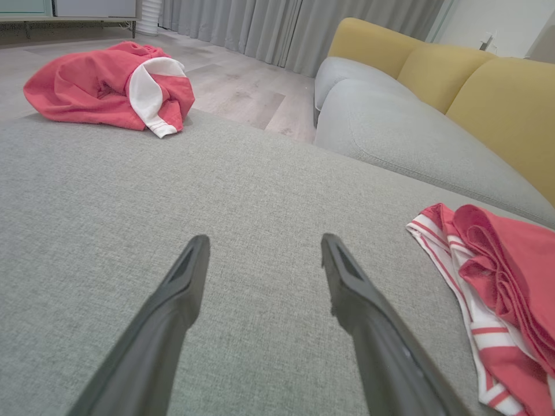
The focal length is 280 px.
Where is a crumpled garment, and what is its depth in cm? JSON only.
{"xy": [107, 86], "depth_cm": 31.2}
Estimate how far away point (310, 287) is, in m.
0.190
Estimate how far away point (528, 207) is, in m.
0.596
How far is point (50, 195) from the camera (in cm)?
20.1
